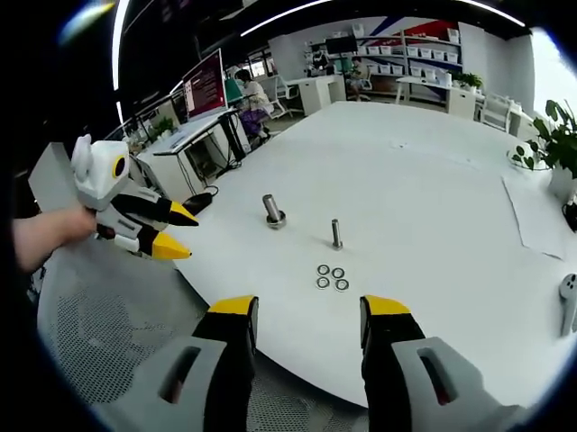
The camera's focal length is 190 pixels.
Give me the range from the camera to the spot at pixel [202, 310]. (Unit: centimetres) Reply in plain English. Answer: 25.7 cm.
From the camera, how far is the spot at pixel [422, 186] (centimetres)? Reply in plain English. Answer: It's about 34.7 cm away.
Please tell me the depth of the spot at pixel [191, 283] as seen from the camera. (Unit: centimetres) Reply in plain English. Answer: Estimated at 29.7 cm.
